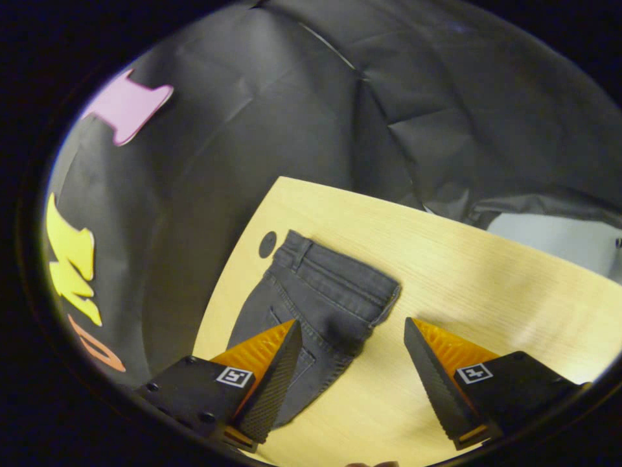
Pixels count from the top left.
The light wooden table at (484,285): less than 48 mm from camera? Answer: No
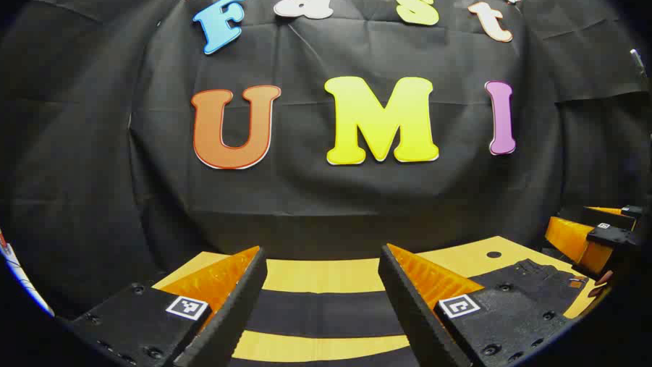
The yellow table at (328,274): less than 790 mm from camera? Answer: Yes
